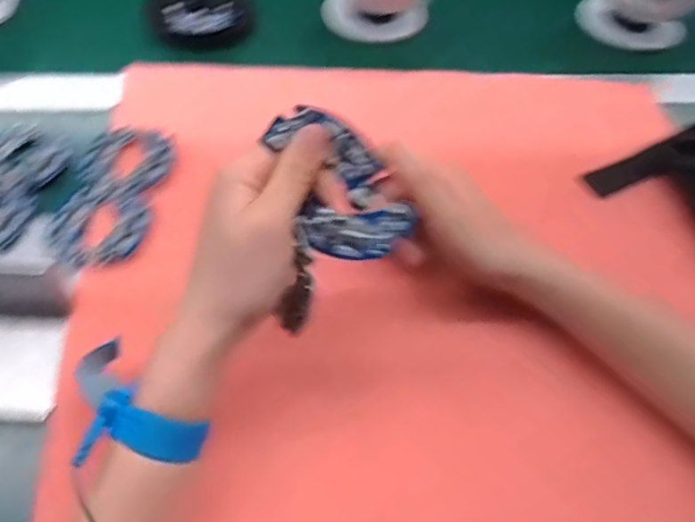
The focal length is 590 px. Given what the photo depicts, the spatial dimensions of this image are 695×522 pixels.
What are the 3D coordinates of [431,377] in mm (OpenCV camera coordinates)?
(52, 73, 388)

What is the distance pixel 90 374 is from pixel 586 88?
18.78 inches

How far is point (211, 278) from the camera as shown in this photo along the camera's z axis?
0.27 meters

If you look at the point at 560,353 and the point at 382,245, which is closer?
the point at 382,245

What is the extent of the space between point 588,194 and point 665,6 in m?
0.22

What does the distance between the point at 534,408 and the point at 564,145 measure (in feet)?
0.99

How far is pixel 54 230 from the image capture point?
392 millimetres

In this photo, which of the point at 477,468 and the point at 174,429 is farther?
the point at 477,468

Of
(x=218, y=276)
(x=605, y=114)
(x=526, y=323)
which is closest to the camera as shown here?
(x=218, y=276)

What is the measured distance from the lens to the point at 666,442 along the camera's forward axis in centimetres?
37.3

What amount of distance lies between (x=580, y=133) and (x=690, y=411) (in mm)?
291

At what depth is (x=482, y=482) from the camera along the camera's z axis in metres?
0.37

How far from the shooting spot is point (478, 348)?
0.39 meters

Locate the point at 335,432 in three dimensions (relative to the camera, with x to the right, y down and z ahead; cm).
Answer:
(-0.9, 10.3, 36.7)

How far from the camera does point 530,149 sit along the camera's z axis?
1.963ft

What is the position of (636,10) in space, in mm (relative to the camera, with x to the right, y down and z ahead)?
(274, -241, 589)

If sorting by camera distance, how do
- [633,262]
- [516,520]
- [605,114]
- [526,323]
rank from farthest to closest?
[605,114] > [633,262] > [526,323] > [516,520]

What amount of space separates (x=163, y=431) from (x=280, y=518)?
0.10 meters

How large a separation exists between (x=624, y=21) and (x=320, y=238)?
19.04 inches

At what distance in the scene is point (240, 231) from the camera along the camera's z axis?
0.27 m

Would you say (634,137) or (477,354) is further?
(634,137)

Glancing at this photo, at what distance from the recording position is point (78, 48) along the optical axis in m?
0.61

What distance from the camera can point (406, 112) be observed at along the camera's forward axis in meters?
0.57
